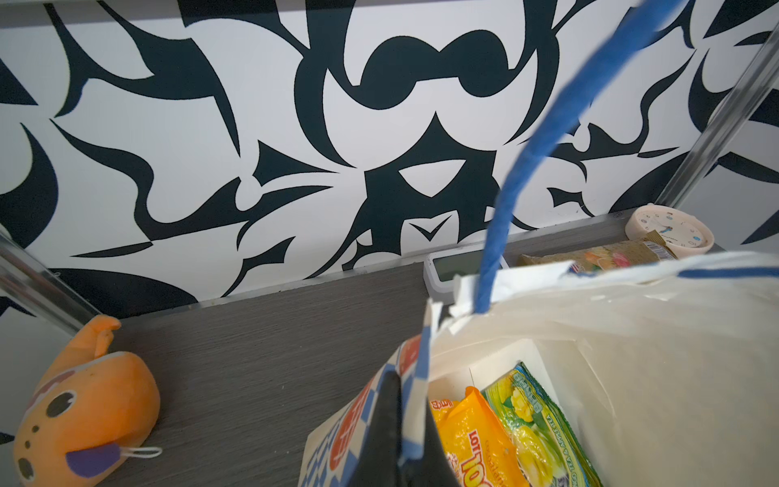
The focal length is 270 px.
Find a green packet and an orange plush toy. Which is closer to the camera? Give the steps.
Green packet: at (550, 455), depth: about 24.5 cm
Orange plush toy: at (93, 410), depth: about 27.5 cm
Depths: 24.5 < 27.5
Closer to the camera: green packet
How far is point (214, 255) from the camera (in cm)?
45.9
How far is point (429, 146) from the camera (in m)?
0.444
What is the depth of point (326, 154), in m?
0.407
